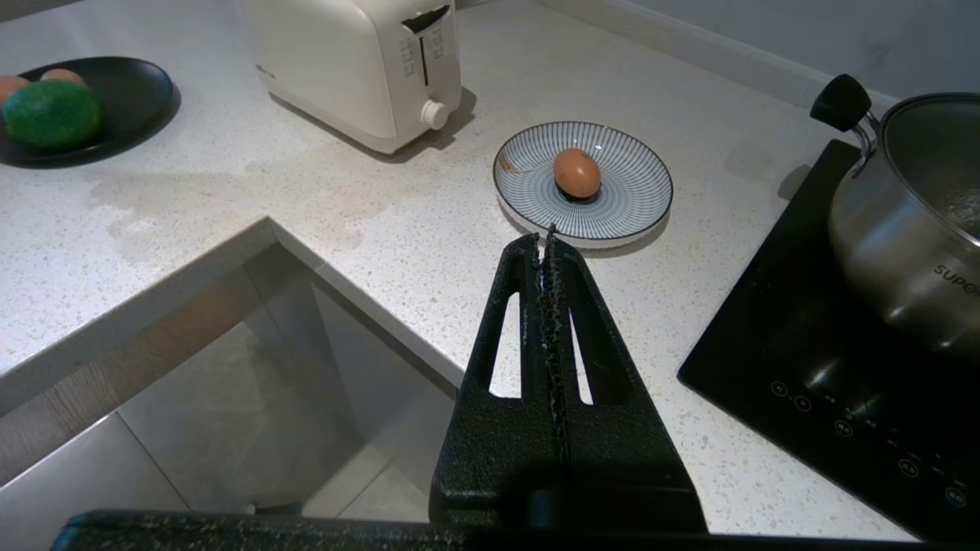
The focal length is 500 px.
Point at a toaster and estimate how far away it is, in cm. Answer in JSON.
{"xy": [355, 56], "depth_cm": 44.9}
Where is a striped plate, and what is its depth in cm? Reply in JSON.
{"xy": [603, 223], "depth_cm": 49.4}
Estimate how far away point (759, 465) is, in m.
0.354
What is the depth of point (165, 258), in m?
0.448
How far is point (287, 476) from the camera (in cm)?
122.1
